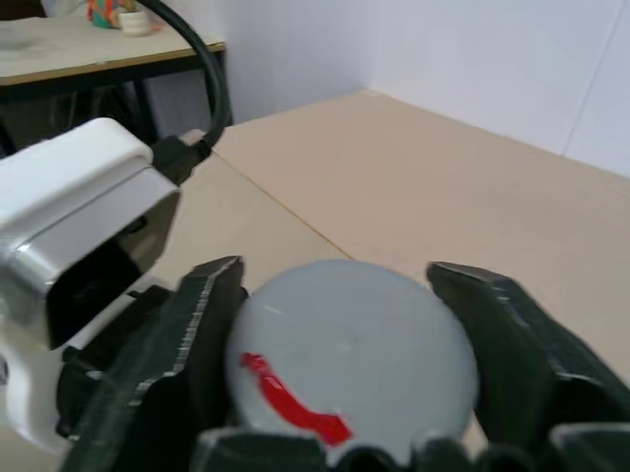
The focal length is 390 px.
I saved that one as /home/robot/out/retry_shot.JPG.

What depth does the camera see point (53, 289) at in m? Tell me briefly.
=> Maybe 0.083 m.
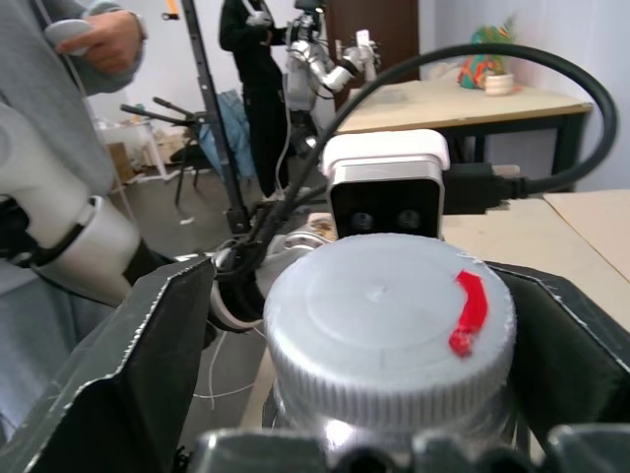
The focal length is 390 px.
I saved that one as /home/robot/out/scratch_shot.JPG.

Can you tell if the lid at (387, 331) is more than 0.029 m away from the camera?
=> yes
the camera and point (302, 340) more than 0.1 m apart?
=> no
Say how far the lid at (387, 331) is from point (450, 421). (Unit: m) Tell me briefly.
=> 0.017 m
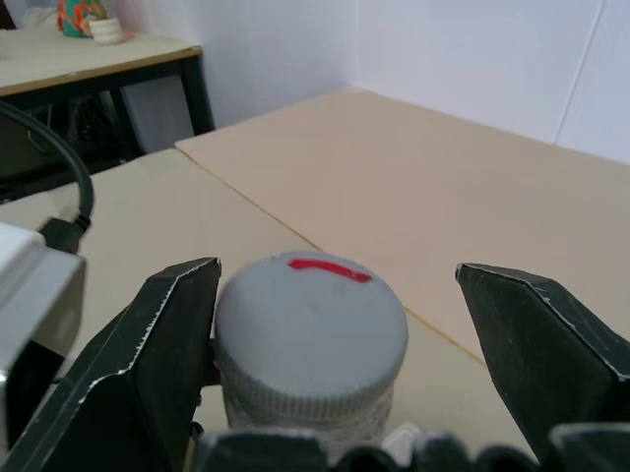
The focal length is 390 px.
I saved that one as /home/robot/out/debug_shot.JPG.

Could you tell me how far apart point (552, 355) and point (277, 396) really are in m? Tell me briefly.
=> They're about 0.050 m apart.
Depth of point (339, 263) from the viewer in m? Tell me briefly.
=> Roughly 0.104 m.
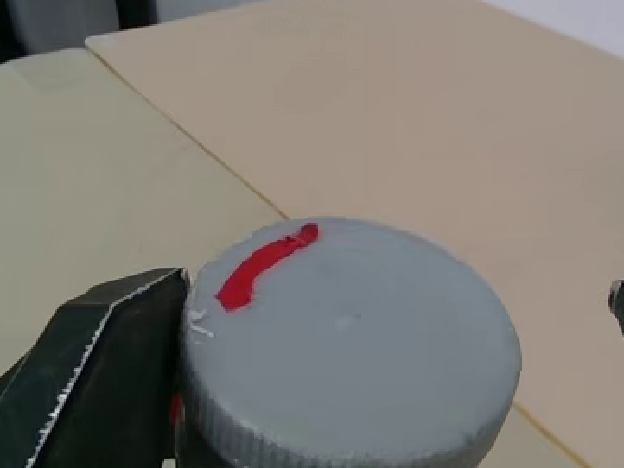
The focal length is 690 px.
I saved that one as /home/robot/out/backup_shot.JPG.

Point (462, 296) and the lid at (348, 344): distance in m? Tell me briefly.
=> Around 0.019 m.
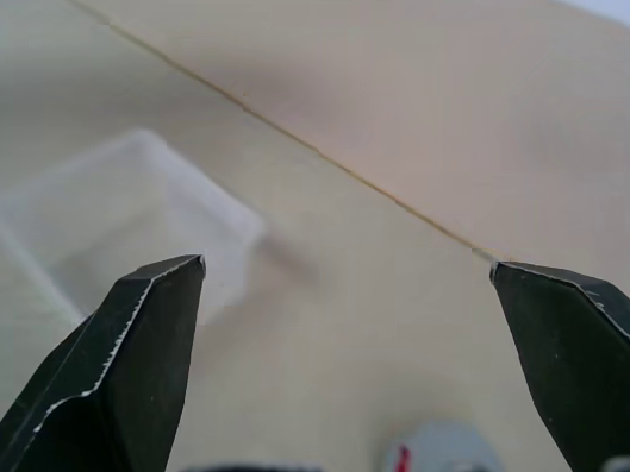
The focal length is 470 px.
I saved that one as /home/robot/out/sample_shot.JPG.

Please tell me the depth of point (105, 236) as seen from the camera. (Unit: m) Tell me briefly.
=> That's 0.235 m.
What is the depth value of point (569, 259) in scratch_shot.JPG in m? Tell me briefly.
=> I'd say 0.481 m.
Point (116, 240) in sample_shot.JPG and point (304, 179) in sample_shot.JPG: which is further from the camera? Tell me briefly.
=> That would be point (304, 179) in sample_shot.JPG.
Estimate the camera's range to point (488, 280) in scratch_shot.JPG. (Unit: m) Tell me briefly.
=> About 0.075 m.
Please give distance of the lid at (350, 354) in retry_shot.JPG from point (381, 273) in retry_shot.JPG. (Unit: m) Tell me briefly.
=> My estimate is 0.023 m.
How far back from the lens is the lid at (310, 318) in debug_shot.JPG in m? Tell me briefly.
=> Approximately 0.089 m.
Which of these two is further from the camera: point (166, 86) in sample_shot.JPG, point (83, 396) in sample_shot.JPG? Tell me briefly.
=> Point (166, 86) in sample_shot.JPG.
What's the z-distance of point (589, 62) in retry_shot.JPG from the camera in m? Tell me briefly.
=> It's 0.532 m away.
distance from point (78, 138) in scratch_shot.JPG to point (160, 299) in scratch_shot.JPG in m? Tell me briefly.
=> Close to 0.609 m.
